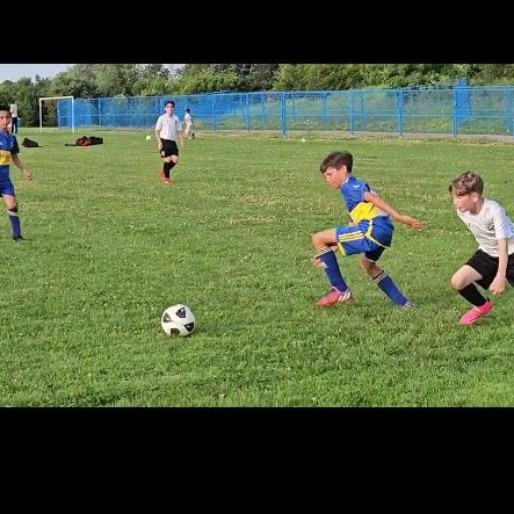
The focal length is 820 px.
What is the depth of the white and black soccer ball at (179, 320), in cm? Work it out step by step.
Edges: (160, 320), (195, 320)
Physical span ~ 24.9 cm
Span in the image = 195 - 160 = 35 px
Distance from the camera = focal length * physical span / span in the image = 820 * 24.9 / 35 = 583.4 cm
